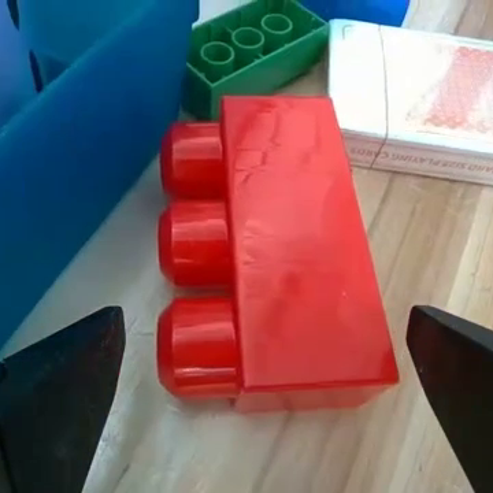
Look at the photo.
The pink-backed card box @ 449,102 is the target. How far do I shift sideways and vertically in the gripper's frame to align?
73 mm right, 51 mm up
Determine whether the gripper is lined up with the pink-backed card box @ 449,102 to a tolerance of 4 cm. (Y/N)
N
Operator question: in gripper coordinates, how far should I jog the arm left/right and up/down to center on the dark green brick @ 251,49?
3 mm left, 70 mm up
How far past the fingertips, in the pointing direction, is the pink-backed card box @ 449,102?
84 mm
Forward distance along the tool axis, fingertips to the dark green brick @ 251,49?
94 mm
